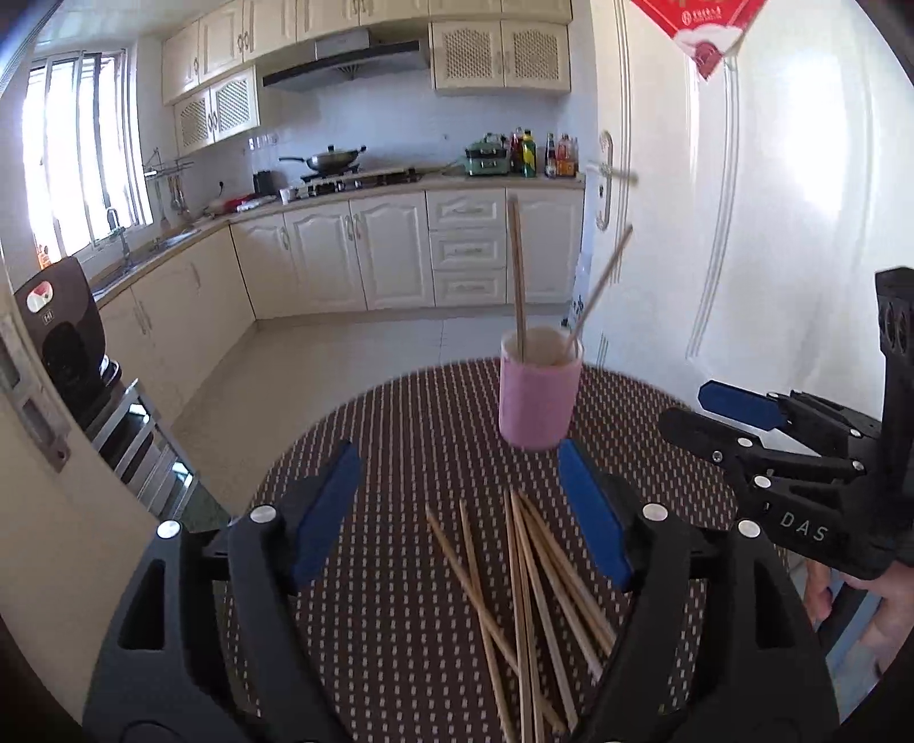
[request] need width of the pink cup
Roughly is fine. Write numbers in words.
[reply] Seven centimetres.
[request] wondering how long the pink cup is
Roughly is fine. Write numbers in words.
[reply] Twelve centimetres.
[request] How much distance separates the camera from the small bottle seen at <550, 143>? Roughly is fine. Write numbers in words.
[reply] One hundred fifty-five centimetres.
